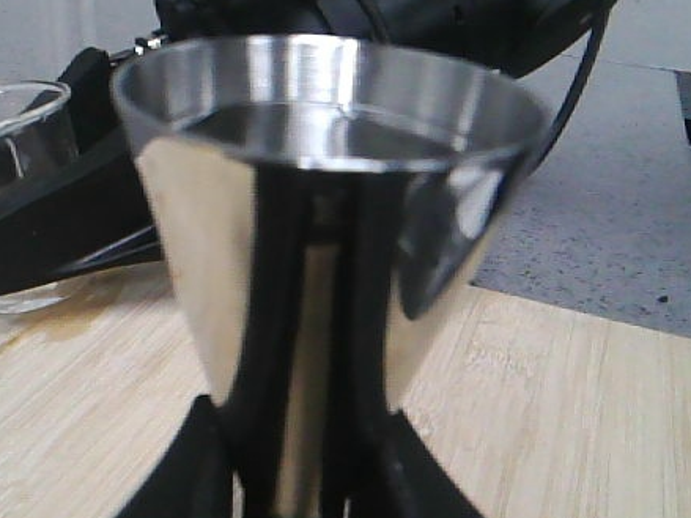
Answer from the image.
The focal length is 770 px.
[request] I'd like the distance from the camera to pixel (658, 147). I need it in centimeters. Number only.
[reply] 49.0
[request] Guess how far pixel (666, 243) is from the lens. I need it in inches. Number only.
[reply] 14.6
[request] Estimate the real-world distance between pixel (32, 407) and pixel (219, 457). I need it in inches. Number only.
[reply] 5.4
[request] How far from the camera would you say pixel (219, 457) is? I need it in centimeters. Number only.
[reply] 8.9
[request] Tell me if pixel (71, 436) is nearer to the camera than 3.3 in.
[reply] No
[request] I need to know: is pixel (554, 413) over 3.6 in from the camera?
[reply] Yes
